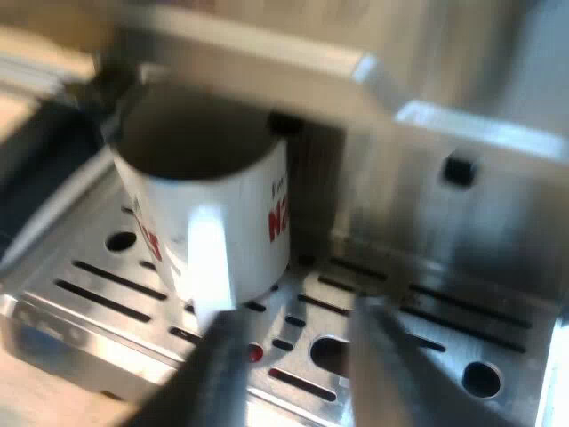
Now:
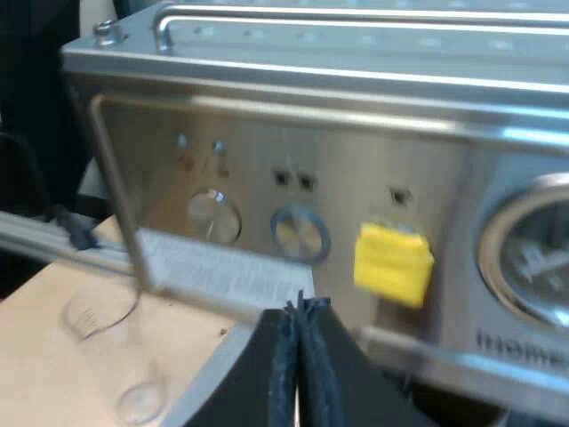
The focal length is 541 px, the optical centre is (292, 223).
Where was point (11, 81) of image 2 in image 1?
out of view
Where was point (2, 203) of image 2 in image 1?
out of view
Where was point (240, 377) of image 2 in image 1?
on the gripper
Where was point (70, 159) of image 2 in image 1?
out of view
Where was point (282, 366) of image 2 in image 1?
on the gripper
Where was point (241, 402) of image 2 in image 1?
on the gripper
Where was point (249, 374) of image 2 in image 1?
on the gripper
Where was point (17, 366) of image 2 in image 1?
out of view
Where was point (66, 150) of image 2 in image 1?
out of view
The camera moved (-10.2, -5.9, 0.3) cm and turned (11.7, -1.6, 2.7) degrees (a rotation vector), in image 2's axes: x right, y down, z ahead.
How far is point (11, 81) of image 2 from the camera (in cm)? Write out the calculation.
Same point in image 1: out of view, so can't triangulate
Estimated depth ~ 63.3 cm
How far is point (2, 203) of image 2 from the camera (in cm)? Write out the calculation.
Same point in image 1: out of view, so can't triangulate
Estimated depth ~ 72.1 cm
